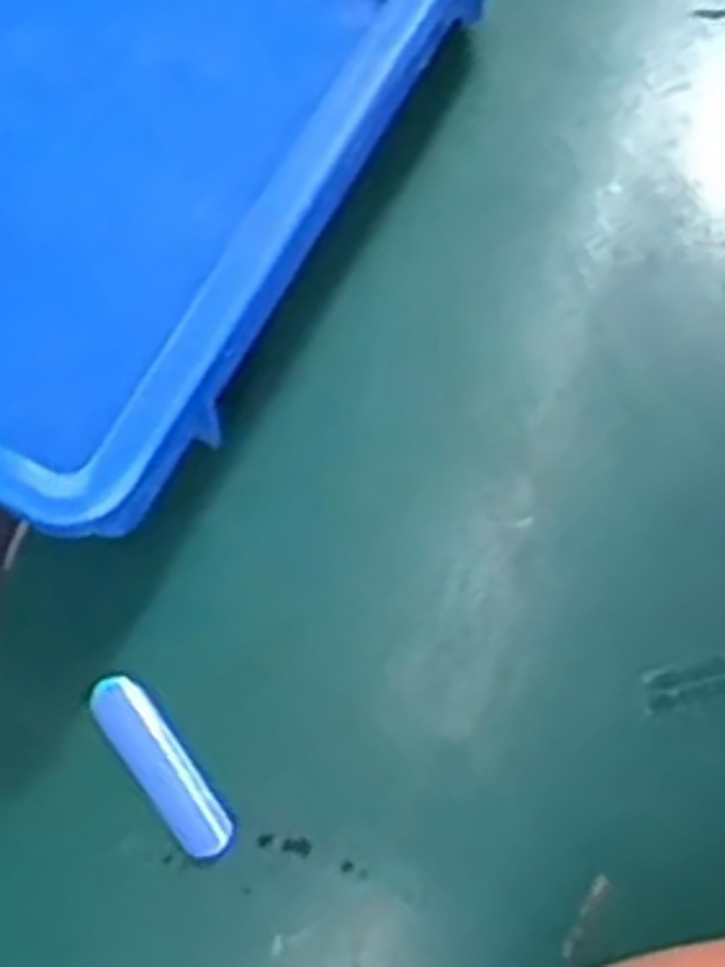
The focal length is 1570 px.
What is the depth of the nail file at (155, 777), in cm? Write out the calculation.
Edges: (103, 679), (222, 855)
Real size: about 6.4 cm
Apparent size = sqrt((222 - 103)^2 + (855 - 679)^2) = 212 px
Depth = focal length * real size / apparent size = 1570 * 6.4 / 212 = 47.4 cm
